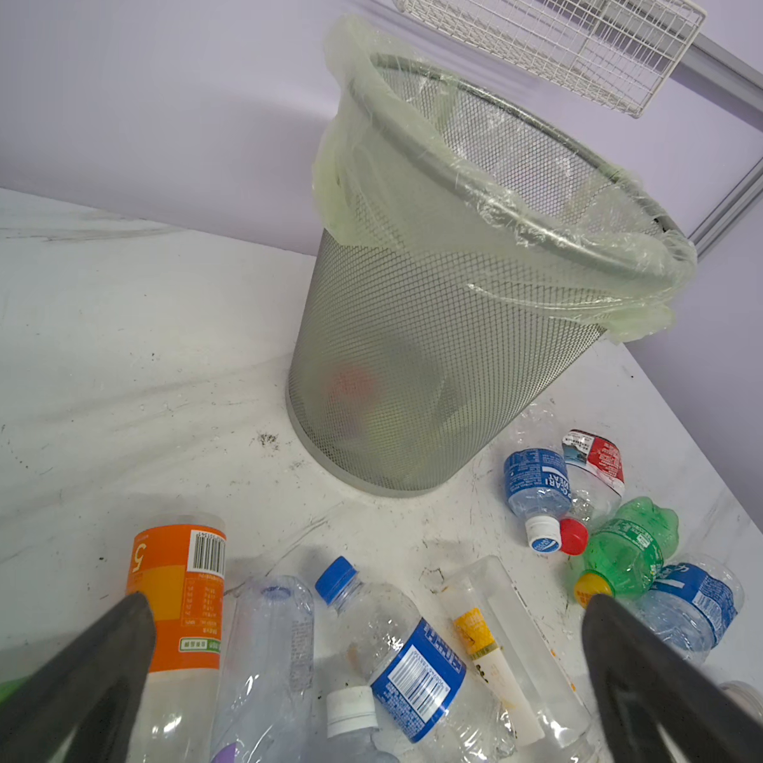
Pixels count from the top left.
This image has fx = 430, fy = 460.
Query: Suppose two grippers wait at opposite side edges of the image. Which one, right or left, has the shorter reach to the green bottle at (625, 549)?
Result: right
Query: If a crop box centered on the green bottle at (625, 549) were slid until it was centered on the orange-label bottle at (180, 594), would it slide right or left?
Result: left
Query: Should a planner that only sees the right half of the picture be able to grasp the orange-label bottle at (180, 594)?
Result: no
